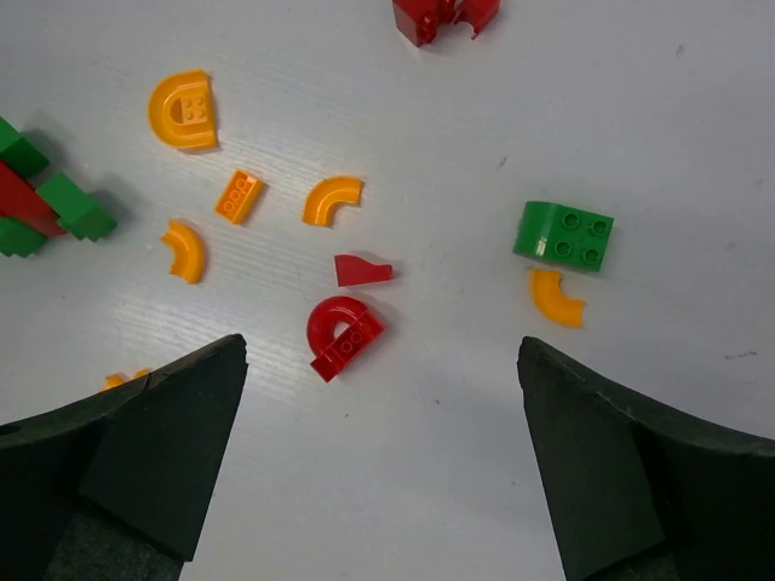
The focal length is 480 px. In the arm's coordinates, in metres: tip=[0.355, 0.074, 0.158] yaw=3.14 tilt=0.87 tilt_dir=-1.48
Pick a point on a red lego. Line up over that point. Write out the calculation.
Red lego: pixel (334, 351)
Going straight down, the gripper lands at: (417, 315)
Gap right in the image ≈ -0.048 m
Gap up in the image ≈ -0.021 m
Image right, in the arm's axes = (cos(yaw), sin(yaw)) = (cos(3.14), sin(3.14)) = (-1.000, 0.002)
Image up, in the arm's axes = (-sin(yaw), cos(yaw)) = (-0.002, -1.000)
Move = gap right · image right + gap up · image up = -0.048 · (-1.000, 0.002) + (-0.021) · (-0.002, -1.000) = (0.048, 0.021) m
New position = tip + move = (0.355, 0.074) + (0.048, 0.021) = (0.403, 0.095) m
Distance to move = √(0.048² + 0.021²) = 0.052 m
Already lined up (within 0.02 m)? 0.052 ≥ 0.02, so no
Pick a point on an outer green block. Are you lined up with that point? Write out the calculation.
Outer green block: pixel (85, 218)
Going straight down, the gripper lands at: (417, 315)
Gap right in the image ≈ -0.198 m
Gap up in the image ≈ 0.059 m
Image right, in the arm's axes = (cos(yaw), sin(yaw)) = (cos(3.14), sin(3.14)) = (-1.000, 0.002)
Image up, in the arm's axes = (-sin(yaw), cos(yaw)) = (-0.002, -1.000)
Move = gap right · image right + gap up · image up = -0.198 · (-1.000, 0.002) + 0.059 · (-0.002, -1.000) = (0.198, -0.059) m
New position = tip + move = (0.355, 0.074) + (0.198, -0.059) = (0.553, 0.015) m
Distance to move = √(0.198² + (-0.059)²) = 0.207 m
Lined up (within 0.02 m)? 0.207 ≥ 0.02, so no
